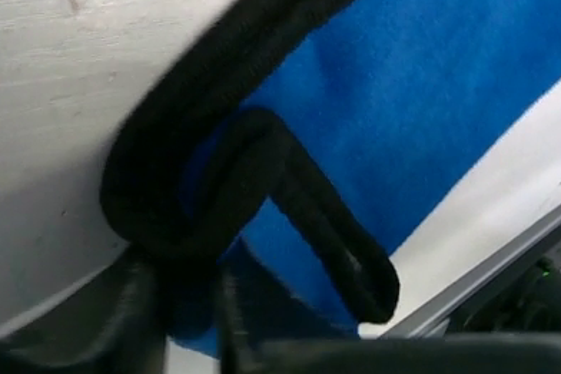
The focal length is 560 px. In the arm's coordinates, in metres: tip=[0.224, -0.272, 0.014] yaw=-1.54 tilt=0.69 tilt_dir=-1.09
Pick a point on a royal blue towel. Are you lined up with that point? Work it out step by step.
Royal blue towel: pixel (322, 118)
Spot straight below the gripper: (179, 204)
Gap right in the picture ≈ 0.044 m
Gap up in the picture ≈ 0.016 m
Picture right, in the arm's axes = (cos(yaw), sin(yaw)) = (cos(-1.54), sin(-1.54)) = (0.031, -1.000)
Picture up, in the arm's axes = (-sin(yaw), cos(yaw)) = (1.000, 0.031)
Move = gap right × picture right + gap up × picture up = 0.044 × (0.031, -1.000) + 0.016 × (1.000, 0.031) = (0.017, -0.044) m
Goal = tip + move = (0.224, -0.272) + (0.017, -0.044) = (0.241, -0.316) m
Distance to move = √(0.017² + (-0.044)²) = 0.047 m
Lined up (within 0.02 m)? 0.047 ≥ 0.02, so no
